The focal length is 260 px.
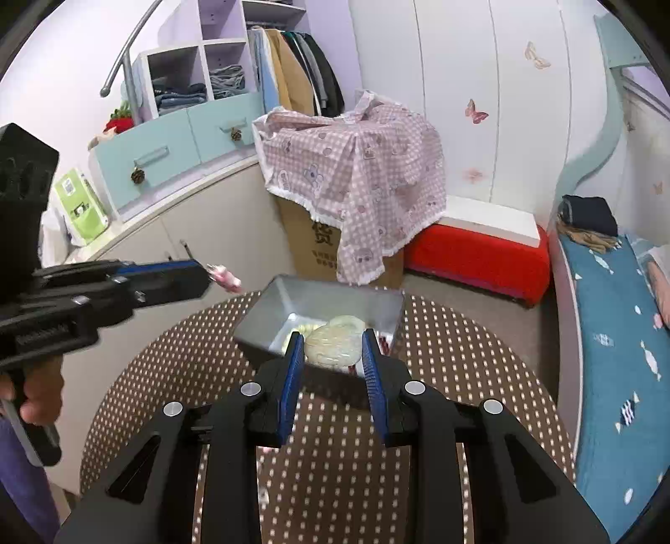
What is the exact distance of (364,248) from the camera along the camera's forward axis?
32.87 inches

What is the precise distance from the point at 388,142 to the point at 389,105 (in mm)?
491

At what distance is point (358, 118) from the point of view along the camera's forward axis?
3.798ft

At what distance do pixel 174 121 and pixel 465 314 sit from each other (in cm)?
149.8

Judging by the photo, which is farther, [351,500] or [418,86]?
[418,86]

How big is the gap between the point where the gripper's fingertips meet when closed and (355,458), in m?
0.129

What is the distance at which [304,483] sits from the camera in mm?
167

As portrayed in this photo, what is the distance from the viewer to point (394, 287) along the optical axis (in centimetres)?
132.1

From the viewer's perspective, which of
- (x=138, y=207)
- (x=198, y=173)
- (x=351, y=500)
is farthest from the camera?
(x=198, y=173)

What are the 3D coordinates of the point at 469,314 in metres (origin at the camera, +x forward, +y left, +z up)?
(1.134, -0.683, -0.175)

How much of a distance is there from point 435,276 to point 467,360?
4.057ft

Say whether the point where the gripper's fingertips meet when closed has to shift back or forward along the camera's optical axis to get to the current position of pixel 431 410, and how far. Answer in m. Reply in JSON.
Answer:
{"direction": "back", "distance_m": 0.063}

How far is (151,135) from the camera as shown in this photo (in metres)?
0.621

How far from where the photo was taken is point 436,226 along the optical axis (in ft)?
3.758

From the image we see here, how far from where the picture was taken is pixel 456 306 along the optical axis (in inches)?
47.07

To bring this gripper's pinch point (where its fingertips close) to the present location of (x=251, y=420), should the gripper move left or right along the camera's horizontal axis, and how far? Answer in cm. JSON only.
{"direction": "left", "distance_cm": 2.5}

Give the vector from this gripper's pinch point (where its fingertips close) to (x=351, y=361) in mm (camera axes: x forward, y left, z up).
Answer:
(-6, -9, -4)

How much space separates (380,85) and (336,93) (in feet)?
0.830

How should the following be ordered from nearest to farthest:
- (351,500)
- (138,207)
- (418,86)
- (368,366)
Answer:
(368,366) → (351,500) → (138,207) → (418,86)

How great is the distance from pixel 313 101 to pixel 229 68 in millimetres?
448

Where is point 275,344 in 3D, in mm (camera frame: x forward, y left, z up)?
(289, 62, -75)

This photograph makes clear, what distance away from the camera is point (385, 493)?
0.495ft

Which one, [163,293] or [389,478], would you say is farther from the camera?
[389,478]

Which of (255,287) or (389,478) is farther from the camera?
(255,287)

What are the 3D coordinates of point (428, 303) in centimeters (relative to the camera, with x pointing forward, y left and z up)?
(30.7, -12.3, -3.0)

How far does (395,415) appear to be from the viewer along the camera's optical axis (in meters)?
0.070

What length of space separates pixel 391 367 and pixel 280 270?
1.184 metres
